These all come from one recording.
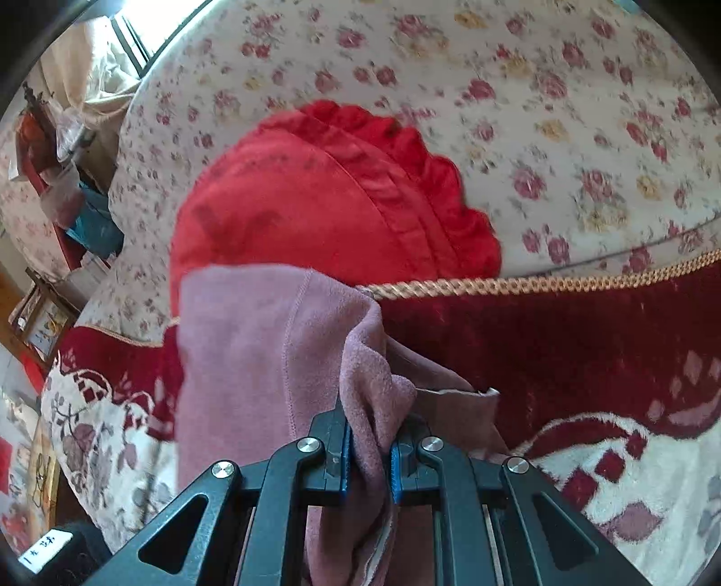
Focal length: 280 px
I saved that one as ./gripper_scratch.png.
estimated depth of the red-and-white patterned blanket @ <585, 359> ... 15.1 cm.
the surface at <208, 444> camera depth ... 15.4 cm.
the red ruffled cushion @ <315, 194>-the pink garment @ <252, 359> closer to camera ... The pink garment.
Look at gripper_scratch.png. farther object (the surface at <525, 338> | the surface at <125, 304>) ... The surface at <125, 304>.
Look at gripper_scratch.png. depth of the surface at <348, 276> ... 17.4 cm.
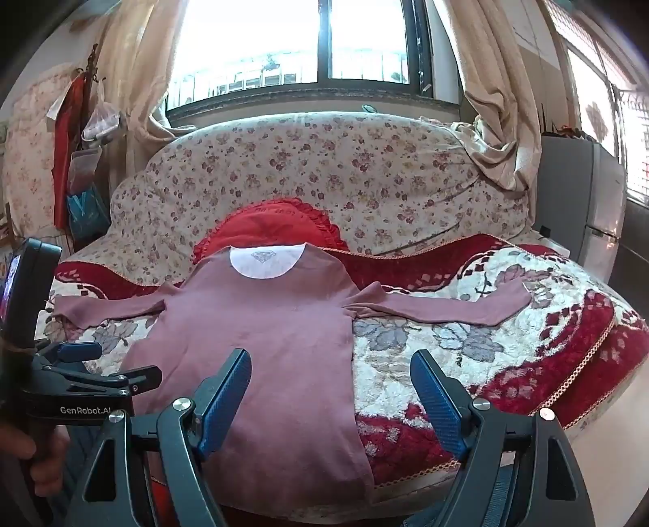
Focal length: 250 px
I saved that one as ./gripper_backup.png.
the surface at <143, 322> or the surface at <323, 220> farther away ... The surface at <323, 220>.
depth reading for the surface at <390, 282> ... 61.4 cm.
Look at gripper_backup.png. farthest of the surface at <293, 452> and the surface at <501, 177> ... The surface at <501, 177>.
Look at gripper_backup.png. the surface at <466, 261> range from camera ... 60.3 cm.
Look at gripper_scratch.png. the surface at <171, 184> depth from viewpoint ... 39.1 cm.
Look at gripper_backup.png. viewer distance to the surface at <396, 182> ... 71.3 cm.
